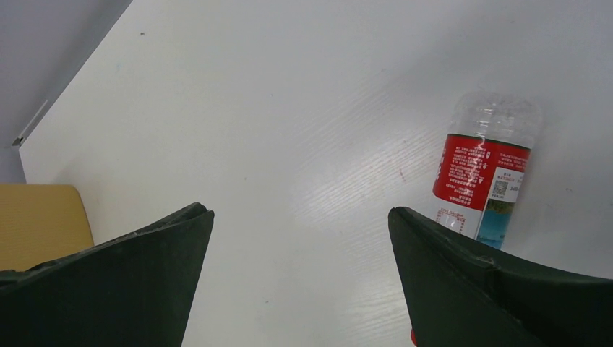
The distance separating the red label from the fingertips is 6.4 in.
